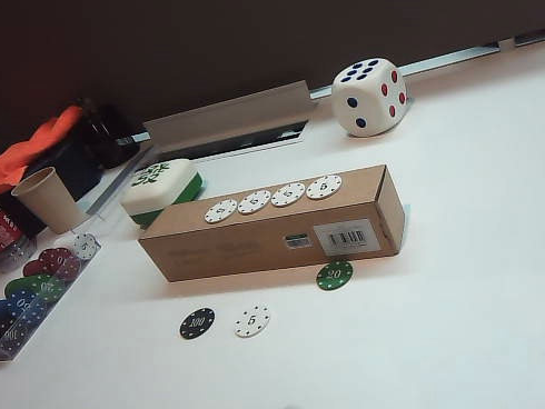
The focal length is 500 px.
If the ratio of the length of the green chip located at (333, 276) to the length of the box located at (276, 228) were reported as less than 1, would that be an error?
No.
If a sorter got both items wrong, which would it have put in the 'large' bin: the green chip located at (333, 276) or the box located at (276, 228)?
The green chip.
